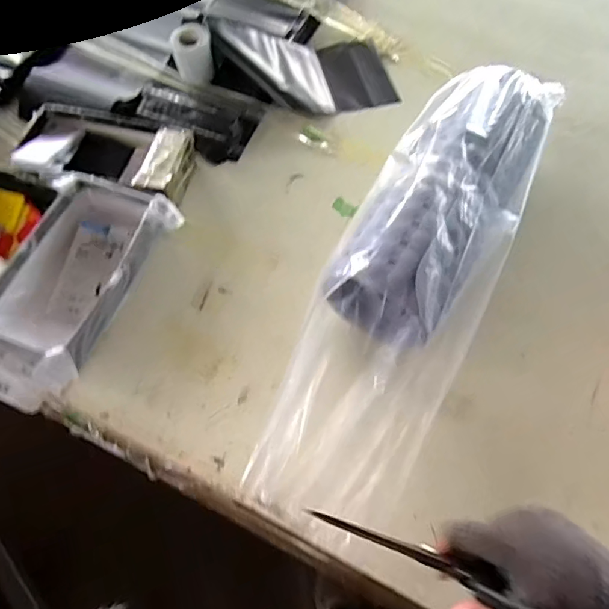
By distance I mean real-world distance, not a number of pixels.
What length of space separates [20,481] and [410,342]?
4.787ft

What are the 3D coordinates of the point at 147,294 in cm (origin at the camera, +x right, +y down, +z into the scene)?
(-19.3, -1.2, 58.1)

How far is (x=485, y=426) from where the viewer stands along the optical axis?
0.528 meters

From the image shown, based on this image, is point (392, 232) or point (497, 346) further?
point (497, 346)

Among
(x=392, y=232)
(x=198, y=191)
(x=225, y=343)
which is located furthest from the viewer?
(x=198, y=191)

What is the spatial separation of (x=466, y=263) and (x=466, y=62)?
41.7 centimetres

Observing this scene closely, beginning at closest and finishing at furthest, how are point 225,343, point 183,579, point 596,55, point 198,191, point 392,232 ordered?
1. point 392,232
2. point 225,343
3. point 198,191
4. point 596,55
5. point 183,579

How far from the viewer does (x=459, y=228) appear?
0.497 m

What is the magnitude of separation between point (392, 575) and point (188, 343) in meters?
0.326

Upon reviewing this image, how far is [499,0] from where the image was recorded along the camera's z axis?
2.567 ft

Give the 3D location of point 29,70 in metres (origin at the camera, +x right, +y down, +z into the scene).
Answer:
(-0.391, -0.334, 0.671)

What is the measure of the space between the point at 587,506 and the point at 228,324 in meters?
0.437

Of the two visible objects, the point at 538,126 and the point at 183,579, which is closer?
the point at 538,126

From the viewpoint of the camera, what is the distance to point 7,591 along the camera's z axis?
975 millimetres

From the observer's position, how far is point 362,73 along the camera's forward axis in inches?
28.66

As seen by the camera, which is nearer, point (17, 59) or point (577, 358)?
point (577, 358)

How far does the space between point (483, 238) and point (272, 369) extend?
27.9 centimetres

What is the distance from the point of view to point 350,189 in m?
0.653

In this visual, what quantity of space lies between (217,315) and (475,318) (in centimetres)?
29.7

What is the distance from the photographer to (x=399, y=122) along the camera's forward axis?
702 mm

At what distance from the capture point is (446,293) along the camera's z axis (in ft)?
1.588

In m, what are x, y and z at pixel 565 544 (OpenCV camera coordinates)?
(0.180, 0.166, 0.324)

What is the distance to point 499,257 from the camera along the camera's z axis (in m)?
0.520
